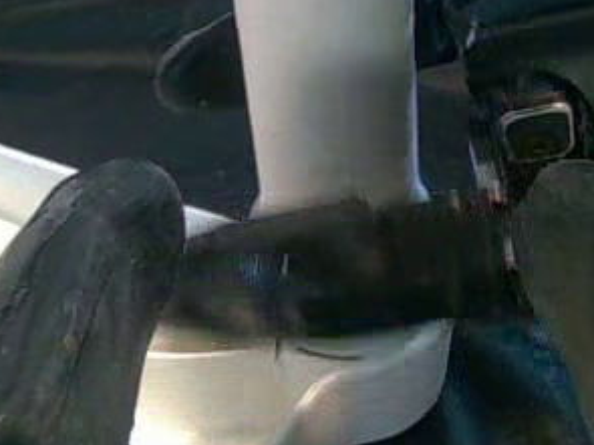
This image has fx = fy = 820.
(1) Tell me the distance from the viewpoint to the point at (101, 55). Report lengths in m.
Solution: Somewhere near 0.341 m.
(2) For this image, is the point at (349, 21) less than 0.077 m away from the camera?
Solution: nope
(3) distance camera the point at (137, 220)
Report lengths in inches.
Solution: Roughly 3.4 in from the viewpoint.
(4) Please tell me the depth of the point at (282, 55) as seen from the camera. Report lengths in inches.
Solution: Roughly 6.3 in.
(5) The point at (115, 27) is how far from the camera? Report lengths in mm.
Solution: The camera is 350 mm from the point at (115, 27).
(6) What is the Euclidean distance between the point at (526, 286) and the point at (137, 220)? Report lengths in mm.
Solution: Close to 50 mm.
